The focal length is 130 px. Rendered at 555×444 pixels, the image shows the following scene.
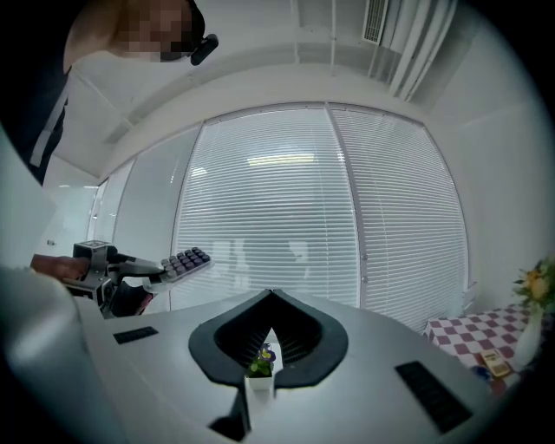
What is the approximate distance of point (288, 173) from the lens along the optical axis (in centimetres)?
68.9

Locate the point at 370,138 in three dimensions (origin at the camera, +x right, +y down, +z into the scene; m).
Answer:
(0.626, -0.575, 0.672)

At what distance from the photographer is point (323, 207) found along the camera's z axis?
0.625 m

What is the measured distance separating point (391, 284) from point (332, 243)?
38.8 cm

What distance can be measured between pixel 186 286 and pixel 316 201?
86.4cm

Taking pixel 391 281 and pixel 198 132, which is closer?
pixel 391 281

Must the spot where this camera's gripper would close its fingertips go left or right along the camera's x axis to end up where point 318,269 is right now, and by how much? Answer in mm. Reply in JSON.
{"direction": "right", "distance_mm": 199}

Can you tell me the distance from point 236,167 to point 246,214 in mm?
316

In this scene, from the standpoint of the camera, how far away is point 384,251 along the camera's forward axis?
0.539 m

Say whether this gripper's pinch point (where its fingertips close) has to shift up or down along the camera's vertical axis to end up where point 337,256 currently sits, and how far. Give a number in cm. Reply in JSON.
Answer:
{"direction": "down", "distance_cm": 9.7}

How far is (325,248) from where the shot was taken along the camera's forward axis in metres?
0.586

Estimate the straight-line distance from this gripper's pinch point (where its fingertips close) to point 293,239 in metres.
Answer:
0.516

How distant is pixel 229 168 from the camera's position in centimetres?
75.0

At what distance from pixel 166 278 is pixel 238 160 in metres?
0.760

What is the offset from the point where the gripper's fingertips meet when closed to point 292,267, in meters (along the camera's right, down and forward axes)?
(0.080, 0.149, 0.482)

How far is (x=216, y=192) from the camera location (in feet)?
2.385

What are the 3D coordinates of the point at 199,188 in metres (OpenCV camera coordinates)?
(-0.499, -0.228, 0.752)

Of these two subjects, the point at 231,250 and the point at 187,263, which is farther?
the point at 231,250

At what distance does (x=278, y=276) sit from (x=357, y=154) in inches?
32.15

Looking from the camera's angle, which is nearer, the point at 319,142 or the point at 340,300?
the point at 340,300

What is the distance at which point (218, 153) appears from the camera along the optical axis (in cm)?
79.2

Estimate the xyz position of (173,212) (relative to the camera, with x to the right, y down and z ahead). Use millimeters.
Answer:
(-685, -75, 738)

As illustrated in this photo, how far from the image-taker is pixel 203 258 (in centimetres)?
23.5

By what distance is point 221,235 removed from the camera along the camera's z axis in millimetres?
667

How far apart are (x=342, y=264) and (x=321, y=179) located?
44.2cm

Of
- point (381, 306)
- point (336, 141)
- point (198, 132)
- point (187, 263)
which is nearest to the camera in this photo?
point (187, 263)

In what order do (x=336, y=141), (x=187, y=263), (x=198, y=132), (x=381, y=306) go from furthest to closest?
(x=198, y=132), (x=336, y=141), (x=381, y=306), (x=187, y=263)
